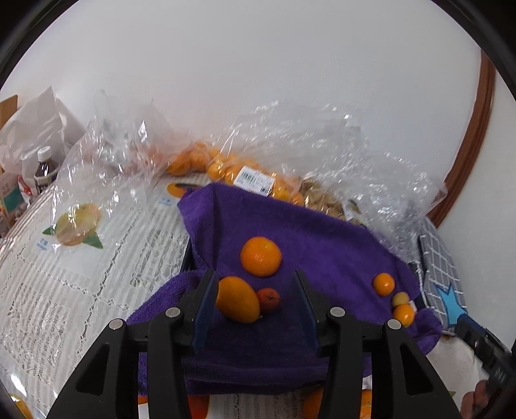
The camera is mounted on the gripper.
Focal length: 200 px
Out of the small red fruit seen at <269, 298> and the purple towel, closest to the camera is the purple towel.
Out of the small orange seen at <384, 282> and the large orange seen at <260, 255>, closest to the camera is the large orange.
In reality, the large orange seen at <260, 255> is 3.9 centimeters wide.
